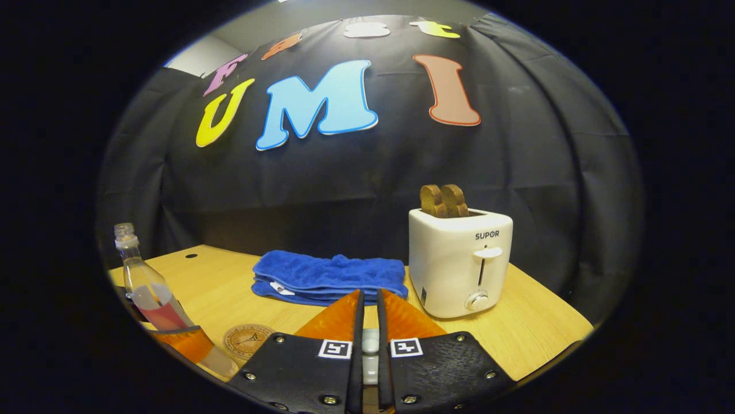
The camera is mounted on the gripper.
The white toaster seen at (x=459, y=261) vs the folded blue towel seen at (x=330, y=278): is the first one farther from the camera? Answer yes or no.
no
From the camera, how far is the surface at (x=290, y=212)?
17.5 inches
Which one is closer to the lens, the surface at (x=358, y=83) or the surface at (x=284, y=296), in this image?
the surface at (x=284, y=296)
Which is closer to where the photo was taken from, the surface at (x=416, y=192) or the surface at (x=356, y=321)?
the surface at (x=356, y=321)
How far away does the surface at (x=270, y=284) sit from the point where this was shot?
11.7 inches
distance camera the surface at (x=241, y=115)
17.0 inches
